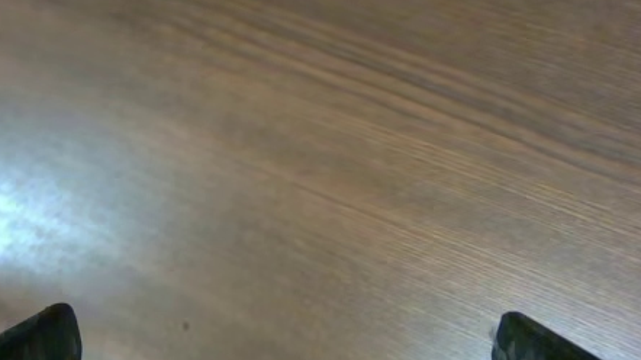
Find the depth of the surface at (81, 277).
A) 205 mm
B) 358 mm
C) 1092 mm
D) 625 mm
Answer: B
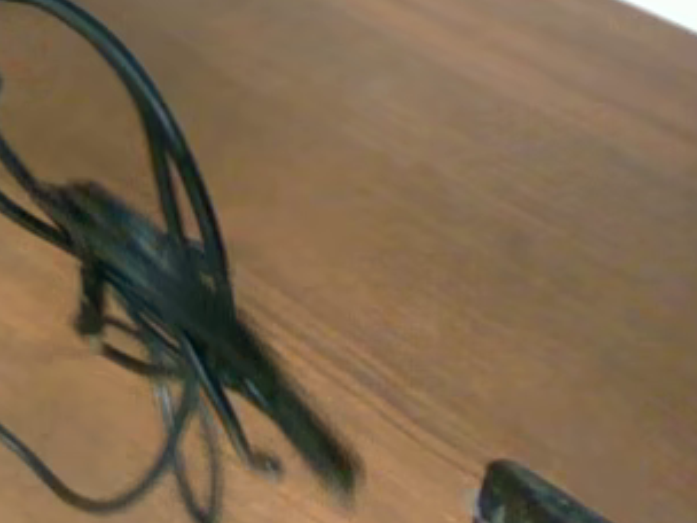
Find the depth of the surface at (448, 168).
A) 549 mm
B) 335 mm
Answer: A
